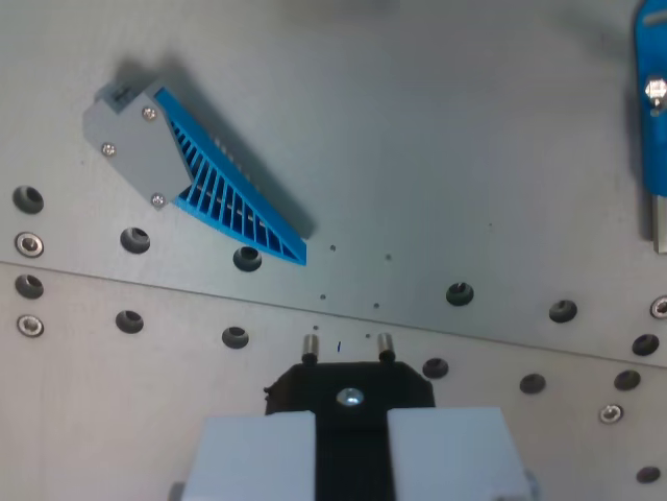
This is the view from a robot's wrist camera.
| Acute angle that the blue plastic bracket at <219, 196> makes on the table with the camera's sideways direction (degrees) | 52° |
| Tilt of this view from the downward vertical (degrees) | 26° |
